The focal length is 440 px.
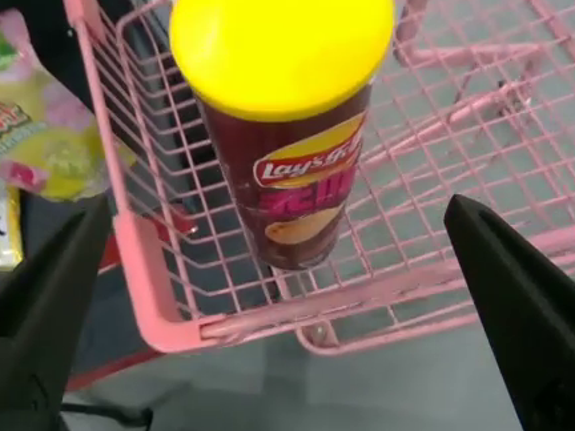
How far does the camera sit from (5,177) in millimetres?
435

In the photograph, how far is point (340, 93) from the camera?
0.14 m

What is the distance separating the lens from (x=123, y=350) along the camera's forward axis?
2.791ft

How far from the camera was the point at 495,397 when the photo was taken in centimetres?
83.0

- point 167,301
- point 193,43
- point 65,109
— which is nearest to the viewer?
point 193,43

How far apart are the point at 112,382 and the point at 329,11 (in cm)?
101.5

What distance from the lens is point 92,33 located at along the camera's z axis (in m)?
0.30

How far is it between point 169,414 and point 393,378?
0.47m

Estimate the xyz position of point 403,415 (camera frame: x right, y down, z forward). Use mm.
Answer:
(217, 378, 854)

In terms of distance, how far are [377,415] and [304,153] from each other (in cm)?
82.5

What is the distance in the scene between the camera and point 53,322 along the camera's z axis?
83 mm

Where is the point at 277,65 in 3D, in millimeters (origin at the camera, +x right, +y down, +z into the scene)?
(-3, -47, 139)

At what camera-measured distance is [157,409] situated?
3.060 feet

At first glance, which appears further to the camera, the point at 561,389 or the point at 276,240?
the point at 276,240

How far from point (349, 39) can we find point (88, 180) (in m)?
0.40

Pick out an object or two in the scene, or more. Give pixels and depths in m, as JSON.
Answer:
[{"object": "maroon can", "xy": [286, 145], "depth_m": 0.157}]

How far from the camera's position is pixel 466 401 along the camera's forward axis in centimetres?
83.6

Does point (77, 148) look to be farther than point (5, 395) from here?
Yes
